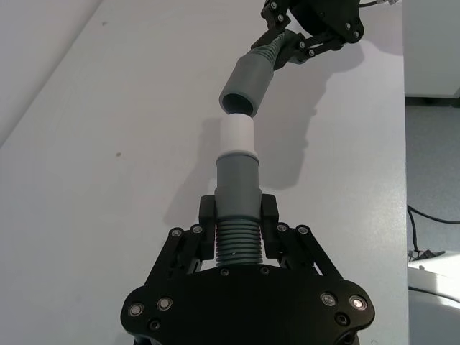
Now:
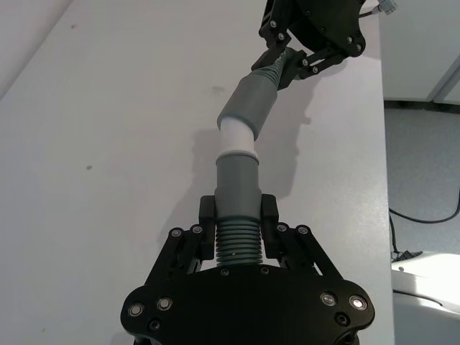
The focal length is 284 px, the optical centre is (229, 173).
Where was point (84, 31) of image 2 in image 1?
[113, 27]
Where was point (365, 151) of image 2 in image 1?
[384, 142]
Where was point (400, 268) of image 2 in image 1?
[421, 267]
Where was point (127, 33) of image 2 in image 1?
[153, 29]
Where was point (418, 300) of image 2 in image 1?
[439, 298]
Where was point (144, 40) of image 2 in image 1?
[170, 36]
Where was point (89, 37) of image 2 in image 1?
[118, 33]
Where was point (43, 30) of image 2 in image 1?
[76, 28]
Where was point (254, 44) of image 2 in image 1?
hidden
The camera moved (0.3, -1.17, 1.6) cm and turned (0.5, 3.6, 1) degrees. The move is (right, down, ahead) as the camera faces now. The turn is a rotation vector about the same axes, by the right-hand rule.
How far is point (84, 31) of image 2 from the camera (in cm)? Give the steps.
Same point in image 1: (113, 27)
Lens distortion: small
Corrected for the turn = (113, 27) rotated by (-0.5, -3.6, -1) degrees = (90, 28)
Disparity in x = 90 - 84 = 6 px, too small to triangulate
Depth by eye ≈ 45.9 cm
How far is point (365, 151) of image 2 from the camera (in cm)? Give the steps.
Same point in image 1: (384, 142)
Lens distortion: small
Corrected for the turn = (384, 142) rotated by (-0.5, -3.6, -1) degrees = (361, 143)
Disparity in y = 143 - 151 = -8 px, too small to triangulate
Depth by eye ≈ 35.8 cm
